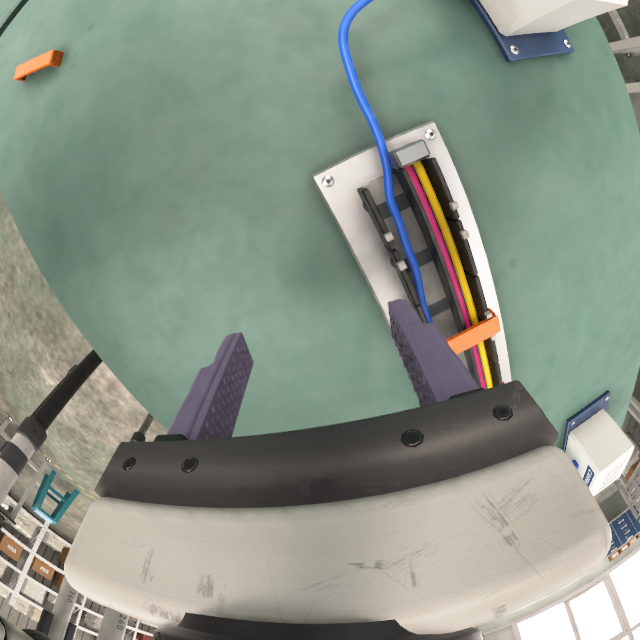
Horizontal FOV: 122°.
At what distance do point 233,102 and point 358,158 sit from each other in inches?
3.54

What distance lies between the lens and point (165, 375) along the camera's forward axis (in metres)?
0.246

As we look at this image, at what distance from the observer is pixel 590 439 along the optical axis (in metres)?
0.260

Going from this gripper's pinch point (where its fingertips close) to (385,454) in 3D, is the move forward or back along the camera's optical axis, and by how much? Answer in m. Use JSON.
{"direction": "back", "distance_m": 0.099}

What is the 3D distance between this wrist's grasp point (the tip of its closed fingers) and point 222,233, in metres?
0.101

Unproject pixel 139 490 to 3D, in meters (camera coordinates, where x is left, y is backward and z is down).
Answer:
(0.043, -0.054, 0.040)

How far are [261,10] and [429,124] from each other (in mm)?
139

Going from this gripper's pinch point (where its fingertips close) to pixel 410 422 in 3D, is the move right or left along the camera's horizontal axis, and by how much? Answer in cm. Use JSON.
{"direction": "right", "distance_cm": 2.1}

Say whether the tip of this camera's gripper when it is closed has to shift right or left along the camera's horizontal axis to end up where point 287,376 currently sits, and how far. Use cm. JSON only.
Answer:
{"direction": "left", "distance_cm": 2.6}

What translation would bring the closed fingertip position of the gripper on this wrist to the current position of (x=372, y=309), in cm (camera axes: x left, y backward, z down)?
(-4.0, -6.6, -1.5)

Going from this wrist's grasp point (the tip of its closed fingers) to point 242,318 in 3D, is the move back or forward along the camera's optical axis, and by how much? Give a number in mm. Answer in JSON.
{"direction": "forward", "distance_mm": 68}

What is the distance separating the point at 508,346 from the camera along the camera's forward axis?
0.237 m

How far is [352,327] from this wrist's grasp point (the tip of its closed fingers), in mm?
77

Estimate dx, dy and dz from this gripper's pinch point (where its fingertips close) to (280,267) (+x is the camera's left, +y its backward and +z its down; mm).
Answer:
(26, -51, -43)

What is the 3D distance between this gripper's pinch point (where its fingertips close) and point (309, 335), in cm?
7.6

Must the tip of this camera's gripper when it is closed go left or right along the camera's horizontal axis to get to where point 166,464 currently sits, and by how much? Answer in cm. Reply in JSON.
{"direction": "left", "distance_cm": 3.6}

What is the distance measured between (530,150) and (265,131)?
0.632 ft

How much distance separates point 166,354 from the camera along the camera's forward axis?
0.772 feet

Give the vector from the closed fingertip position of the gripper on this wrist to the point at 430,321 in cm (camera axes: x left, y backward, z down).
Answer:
(-8.0, -5.2, -0.6)

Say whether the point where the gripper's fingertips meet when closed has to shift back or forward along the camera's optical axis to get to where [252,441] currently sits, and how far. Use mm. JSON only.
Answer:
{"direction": "back", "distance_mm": 88}
